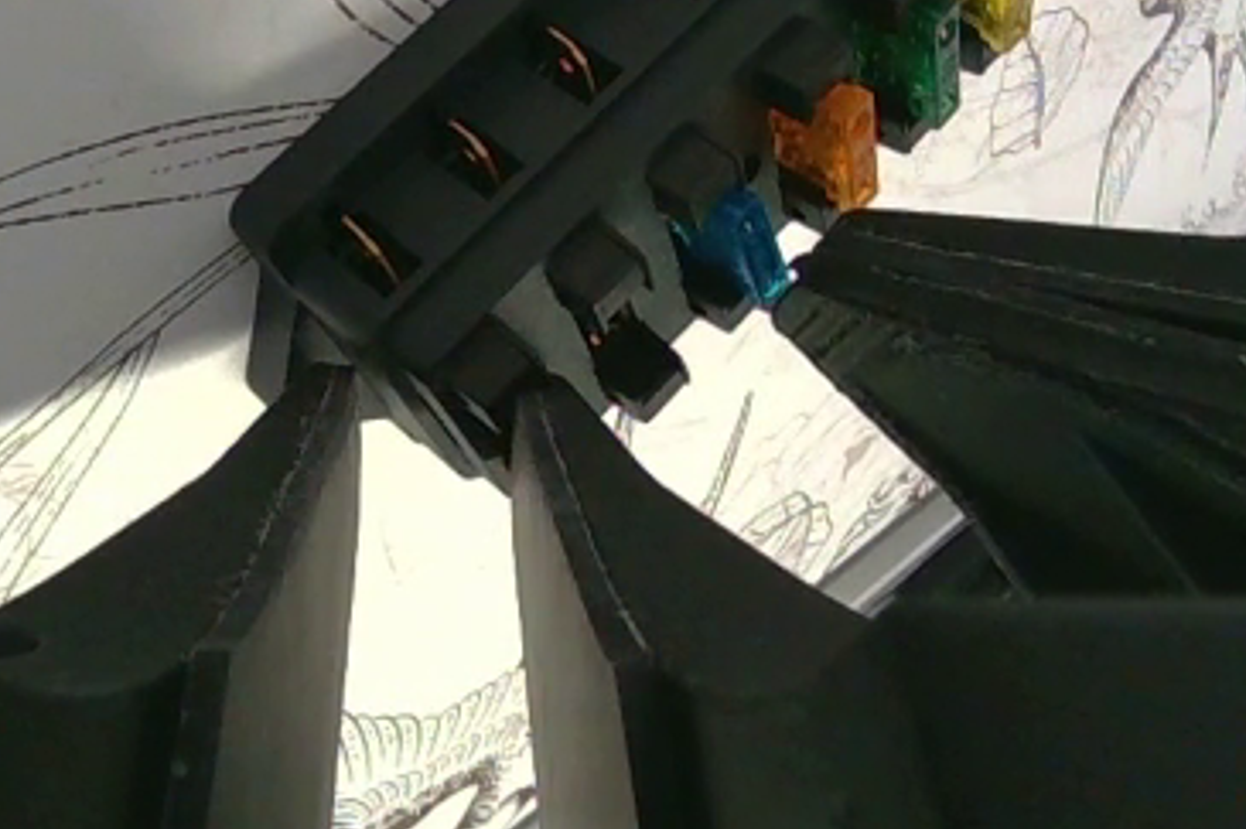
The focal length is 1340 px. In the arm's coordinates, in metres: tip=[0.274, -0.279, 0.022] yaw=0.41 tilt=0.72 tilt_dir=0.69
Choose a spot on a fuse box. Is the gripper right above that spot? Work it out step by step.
Fuse box: at (650, 76)
Going straight down, the gripper lands at: (389, 394)
Error right in the image ≈ 0.032 m
Error up in the image ≈ 0.031 m
Image right, in the arm's axes = (cos(yaw), sin(yaw)) = (cos(0.41), sin(0.41)) = (0.917, 0.399)
Image up, in the arm's axes = (-sin(yaw), cos(yaw)) = (-0.399, 0.917)
Move = error right × image right + error up × image up = 0.032 × (0.917, 0.399) + 0.031 × (-0.399, 0.917) = (0.017, 0.041) m
Target = tip + move = (0.274, -0.279) + (0.017, 0.041) = (0.291, -0.238) m
Length of the move = √(0.017² + 0.041²) = 0.044 m
Lined up (within 0.02 m)? 0.044 ≥ 0.02, so no
